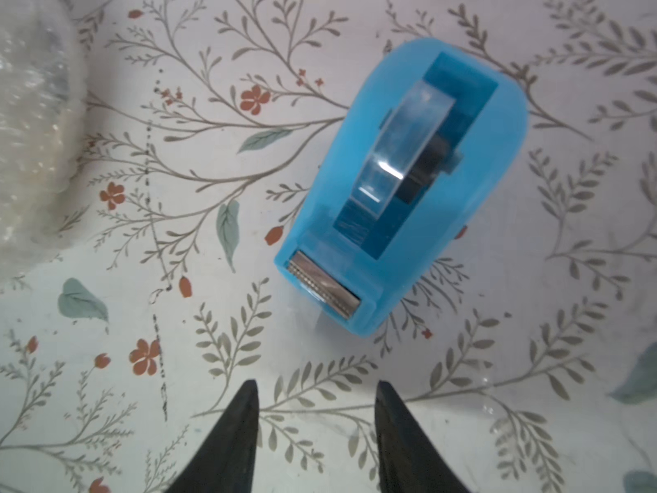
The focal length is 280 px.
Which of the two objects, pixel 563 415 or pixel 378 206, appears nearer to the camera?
pixel 378 206

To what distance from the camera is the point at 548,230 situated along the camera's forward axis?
124 millimetres

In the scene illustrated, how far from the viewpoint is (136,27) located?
0.505 ft

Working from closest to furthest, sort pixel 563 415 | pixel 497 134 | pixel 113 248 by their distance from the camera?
1. pixel 497 134
2. pixel 563 415
3. pixel 113 248

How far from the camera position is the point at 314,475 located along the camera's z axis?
12.0 centimetres

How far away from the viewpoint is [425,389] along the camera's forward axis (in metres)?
0.120

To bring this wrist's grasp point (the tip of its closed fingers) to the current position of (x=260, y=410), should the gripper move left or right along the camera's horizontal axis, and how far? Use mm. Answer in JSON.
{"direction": "left", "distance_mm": 27}

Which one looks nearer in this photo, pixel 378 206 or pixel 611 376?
pixel 378 206

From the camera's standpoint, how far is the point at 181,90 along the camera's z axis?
147mm

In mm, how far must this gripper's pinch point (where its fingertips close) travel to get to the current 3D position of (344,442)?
40

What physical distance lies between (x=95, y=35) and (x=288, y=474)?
0.246 metres

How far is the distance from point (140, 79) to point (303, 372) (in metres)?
0.172

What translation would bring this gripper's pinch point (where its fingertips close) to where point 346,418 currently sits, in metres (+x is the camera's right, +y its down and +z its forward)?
(0.011, 0.021, 0.026)

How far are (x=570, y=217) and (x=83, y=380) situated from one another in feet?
0.785

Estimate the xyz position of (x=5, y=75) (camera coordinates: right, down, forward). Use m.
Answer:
(-0.140, -0.069, 0.111)

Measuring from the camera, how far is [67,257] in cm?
14.2

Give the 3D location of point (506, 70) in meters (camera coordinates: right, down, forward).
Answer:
(0.084, -0.077, 0.133)

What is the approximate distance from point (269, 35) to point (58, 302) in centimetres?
17.4

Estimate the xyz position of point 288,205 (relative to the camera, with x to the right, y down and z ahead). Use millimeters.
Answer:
(-20, -19, 134)

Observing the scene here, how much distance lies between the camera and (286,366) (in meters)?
0.126

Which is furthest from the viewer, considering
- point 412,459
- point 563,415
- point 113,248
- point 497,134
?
point 113,248

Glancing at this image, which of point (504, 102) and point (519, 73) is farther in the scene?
point (519, 73)

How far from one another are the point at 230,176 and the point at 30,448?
161 mm

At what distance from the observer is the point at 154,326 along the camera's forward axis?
133 mm

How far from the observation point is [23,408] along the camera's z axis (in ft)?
0.440

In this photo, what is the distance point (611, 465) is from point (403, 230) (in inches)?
4.67

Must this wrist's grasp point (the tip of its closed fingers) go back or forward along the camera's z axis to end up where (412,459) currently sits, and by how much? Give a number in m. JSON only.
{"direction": "back", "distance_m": 0.031}
